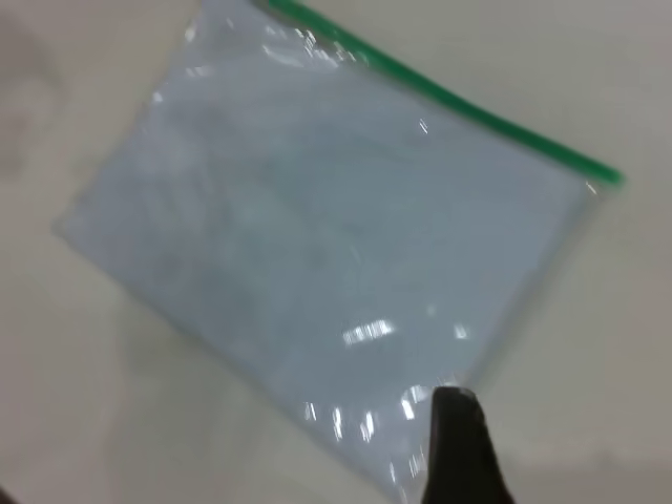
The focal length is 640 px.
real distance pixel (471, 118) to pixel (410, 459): 222mm
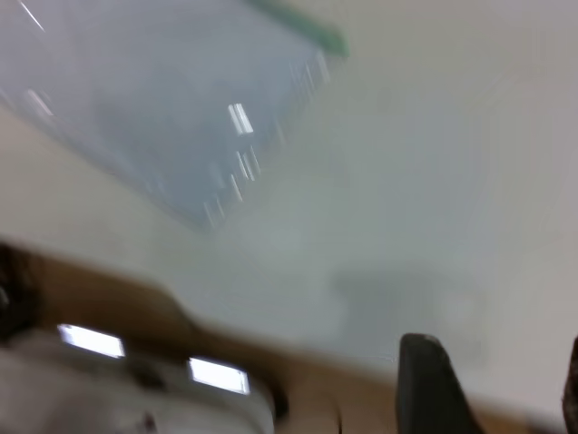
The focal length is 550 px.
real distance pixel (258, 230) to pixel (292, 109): 124mm
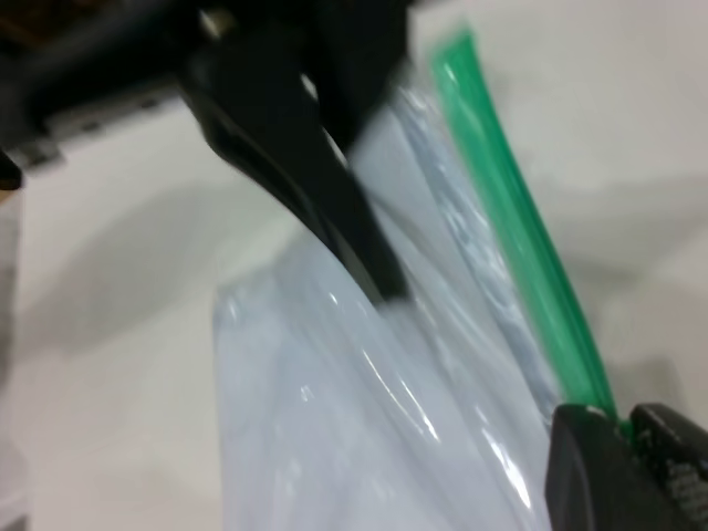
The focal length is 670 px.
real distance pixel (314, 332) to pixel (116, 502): 141mm
